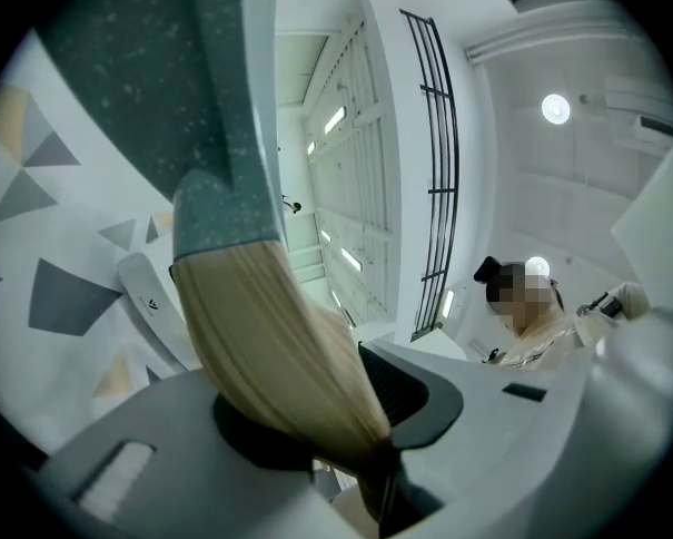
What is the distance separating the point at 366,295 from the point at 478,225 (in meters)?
3.169

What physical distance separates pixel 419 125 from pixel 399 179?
78.8 cm

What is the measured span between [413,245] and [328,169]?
141.74 inches

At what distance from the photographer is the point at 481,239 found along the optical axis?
3.065 m

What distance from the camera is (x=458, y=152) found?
1973mm

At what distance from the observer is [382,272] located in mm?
3280

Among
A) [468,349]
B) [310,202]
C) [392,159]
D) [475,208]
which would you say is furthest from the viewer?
[310,202]

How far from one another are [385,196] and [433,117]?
1431 millimetres

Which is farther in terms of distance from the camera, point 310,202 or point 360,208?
point 310,202

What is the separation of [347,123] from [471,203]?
118.56 inches

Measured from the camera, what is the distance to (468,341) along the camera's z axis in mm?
4406

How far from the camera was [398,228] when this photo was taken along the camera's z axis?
2.099 metres

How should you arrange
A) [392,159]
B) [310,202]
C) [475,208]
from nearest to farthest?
[392,159]
[475,208]
[310,202]

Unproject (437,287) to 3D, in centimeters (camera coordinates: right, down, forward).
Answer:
(205.3, 38.6, 309.6)

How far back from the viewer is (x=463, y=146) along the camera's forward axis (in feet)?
6.985

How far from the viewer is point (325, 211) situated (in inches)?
215.06

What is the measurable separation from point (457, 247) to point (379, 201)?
79.42 inches

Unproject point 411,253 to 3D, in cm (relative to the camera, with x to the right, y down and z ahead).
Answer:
(106.0, -22.6, 225.9)

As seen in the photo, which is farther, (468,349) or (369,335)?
(468,349)

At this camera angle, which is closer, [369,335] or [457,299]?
[369,335]

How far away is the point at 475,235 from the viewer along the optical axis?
3150 millimetres

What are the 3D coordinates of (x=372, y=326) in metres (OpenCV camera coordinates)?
(0.647, 1.055, 2.960)

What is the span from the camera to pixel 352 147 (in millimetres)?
2957
